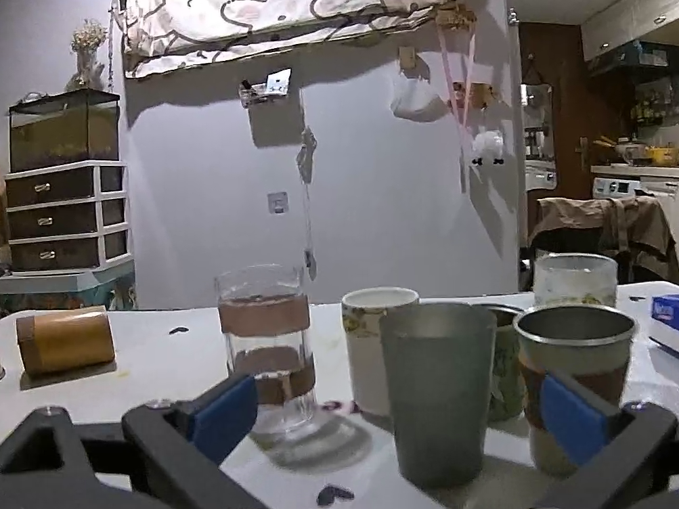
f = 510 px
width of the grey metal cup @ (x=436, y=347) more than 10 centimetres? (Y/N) N
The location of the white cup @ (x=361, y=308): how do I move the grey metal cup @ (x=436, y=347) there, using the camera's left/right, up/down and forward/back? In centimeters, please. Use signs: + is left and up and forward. (5.3, 1.2, 10.7)
